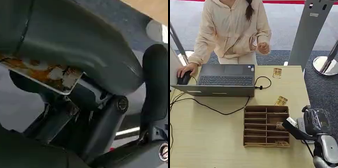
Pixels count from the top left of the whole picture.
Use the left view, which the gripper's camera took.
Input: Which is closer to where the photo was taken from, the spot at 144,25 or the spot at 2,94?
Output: the spot at 144,25
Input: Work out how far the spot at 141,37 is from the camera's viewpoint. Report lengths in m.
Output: 1.64 m
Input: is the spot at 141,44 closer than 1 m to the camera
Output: no
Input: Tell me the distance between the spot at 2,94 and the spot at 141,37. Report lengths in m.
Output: 1.39 m
